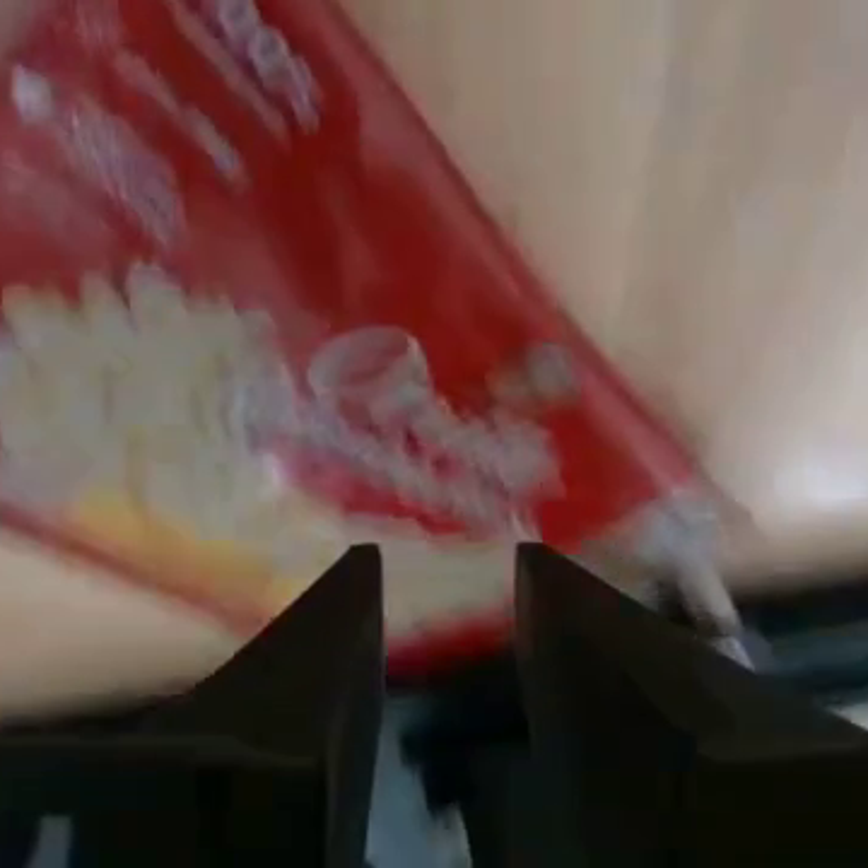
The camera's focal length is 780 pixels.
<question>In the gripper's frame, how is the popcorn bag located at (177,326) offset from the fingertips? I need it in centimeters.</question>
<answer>You'd move 4.2 centimeters left, 3.0 centimeters up and 1.9 centimeters forward.</answer>
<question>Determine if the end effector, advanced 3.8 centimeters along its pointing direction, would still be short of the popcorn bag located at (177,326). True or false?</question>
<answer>False</answer>
